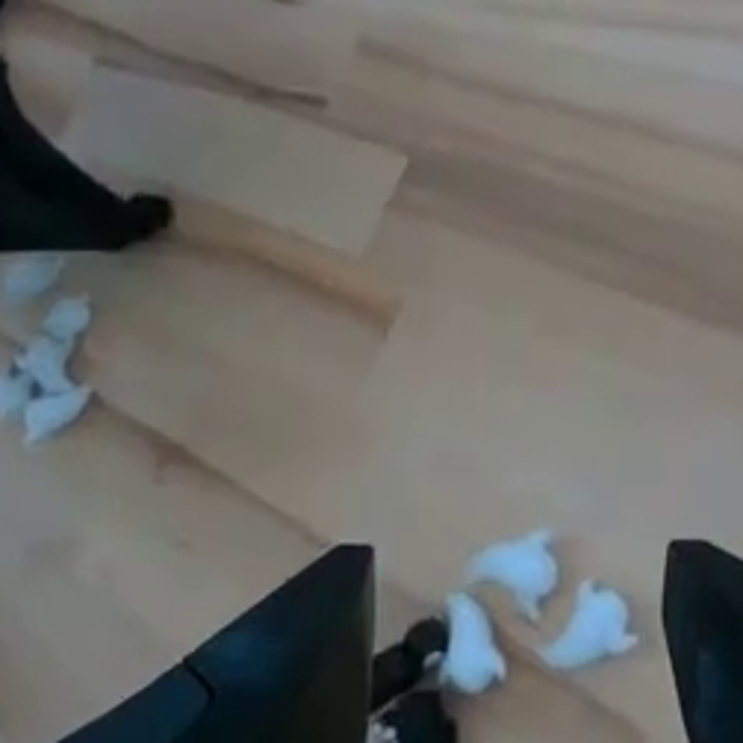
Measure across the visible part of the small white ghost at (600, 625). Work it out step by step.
Actual span ≈ 2.3 cm
Edges: (577, 667), (618, 595)
Span in the image = √((618 - 577)² + (667 - 595)²) = 83 px
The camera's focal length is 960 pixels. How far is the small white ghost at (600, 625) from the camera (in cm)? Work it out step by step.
Distance from the camera = focal length · actual span / span in the image = 960 · 2.3 / 83 = 26.6 cm
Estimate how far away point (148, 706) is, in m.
0.067
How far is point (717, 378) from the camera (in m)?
0.271
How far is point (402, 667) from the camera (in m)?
0.284
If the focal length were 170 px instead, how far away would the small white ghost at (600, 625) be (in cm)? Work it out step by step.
Distance from the camera = focal length · actual span / span in the image = 170 · 2.3 / 83 = 4.7 cm
